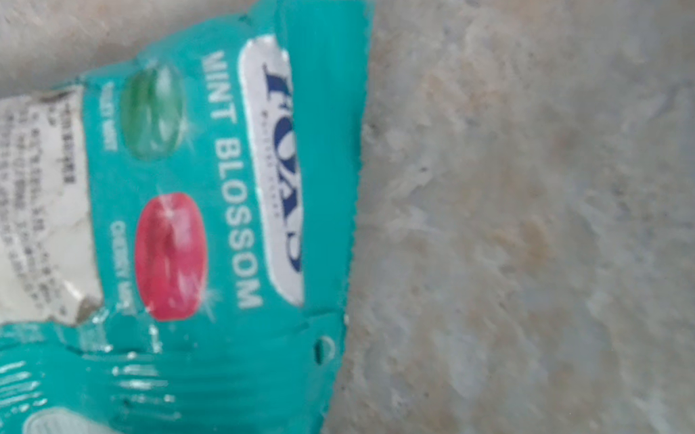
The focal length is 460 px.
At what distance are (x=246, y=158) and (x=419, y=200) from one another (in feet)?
0.18

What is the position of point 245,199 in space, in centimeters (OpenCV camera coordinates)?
(-1.5, -0.2, 6.5)

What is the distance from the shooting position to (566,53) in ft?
0.37

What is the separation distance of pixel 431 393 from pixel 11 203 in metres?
0.10

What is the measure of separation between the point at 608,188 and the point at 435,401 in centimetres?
5.4

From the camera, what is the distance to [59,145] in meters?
0.06

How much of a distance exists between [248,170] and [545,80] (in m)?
0.07

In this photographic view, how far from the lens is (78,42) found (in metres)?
0.10

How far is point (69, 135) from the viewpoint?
0.07 meters

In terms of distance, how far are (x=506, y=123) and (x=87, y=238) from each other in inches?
3.50

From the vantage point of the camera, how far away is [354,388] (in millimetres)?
110

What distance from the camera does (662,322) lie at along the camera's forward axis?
11.8cm

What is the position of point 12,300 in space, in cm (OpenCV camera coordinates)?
(-5.4, 1.3, 6.3)

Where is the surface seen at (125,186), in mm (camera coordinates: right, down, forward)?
(-33, -5, 63)

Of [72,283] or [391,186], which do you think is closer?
[72,283]

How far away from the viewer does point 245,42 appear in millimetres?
66

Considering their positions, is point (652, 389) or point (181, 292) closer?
point (181, 292)

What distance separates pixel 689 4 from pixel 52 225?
127 mm

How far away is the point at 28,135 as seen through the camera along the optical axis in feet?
0.21

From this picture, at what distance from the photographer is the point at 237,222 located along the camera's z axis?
0.212ft

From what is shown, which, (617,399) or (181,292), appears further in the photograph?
(617,399)
